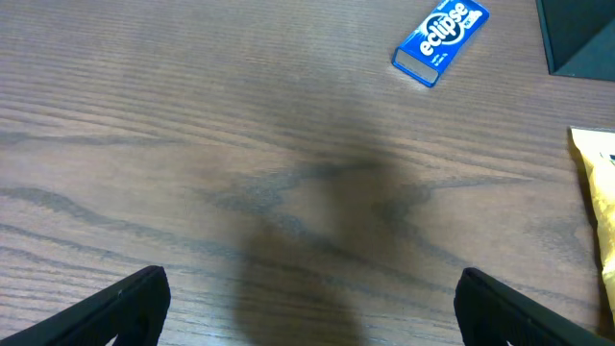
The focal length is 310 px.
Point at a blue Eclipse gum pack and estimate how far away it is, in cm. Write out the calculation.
Pixel: (424, 56)
Edges: (422, 23), (457, 51)
Apparent span = sqrt((457 - 422)^2 + (51 - 23)^2) = 45 px
Physical span ≈ 3.4 cm
Depth = focal length * physical span / apparent span = 310 * 3.4 / 45 = 23.4 cm
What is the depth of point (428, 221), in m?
0.20
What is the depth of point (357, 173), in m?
0.21
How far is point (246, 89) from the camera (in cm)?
24.1
